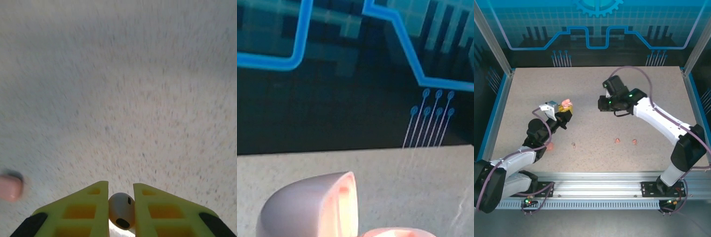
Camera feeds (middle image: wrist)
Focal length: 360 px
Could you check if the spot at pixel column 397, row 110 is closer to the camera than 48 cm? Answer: Nope.
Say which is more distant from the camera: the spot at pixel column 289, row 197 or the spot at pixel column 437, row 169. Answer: The spot at pixel column 437, row 169.
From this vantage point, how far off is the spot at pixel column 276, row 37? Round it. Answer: Around 54 cm.
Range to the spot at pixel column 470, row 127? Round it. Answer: Around 86 cm.
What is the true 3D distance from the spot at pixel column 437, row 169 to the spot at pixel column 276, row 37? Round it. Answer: Around 39 cm.
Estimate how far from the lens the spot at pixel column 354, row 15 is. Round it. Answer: Around 59 cm.
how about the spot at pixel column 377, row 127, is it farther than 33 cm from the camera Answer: Yep.
